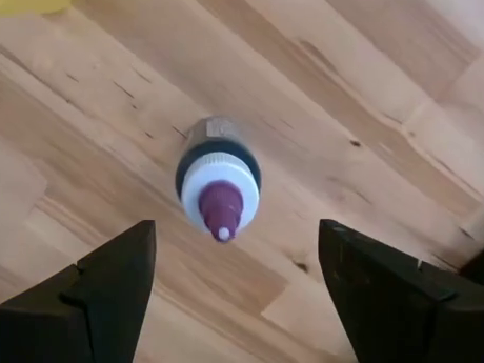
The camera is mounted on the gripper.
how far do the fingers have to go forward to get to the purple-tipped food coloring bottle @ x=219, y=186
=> The purple-tipped food coloring bottle @ x=219, y=186 lies ahead of the gripper tips, along the gripper axis, by 0.9cm.
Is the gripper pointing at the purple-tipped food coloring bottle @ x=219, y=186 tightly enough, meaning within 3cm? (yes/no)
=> yes
